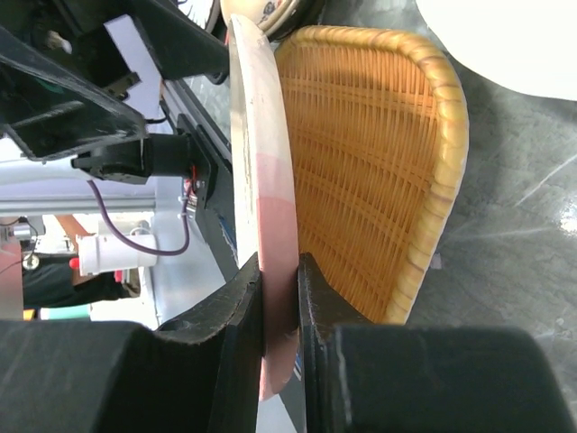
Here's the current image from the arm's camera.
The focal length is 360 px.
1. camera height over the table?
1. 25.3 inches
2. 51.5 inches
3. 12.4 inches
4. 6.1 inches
4
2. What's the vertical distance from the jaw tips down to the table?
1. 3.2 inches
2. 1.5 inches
1
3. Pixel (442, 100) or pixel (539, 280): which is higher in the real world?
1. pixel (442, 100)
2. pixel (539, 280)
1
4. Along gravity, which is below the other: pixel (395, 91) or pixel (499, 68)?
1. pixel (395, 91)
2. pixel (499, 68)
1
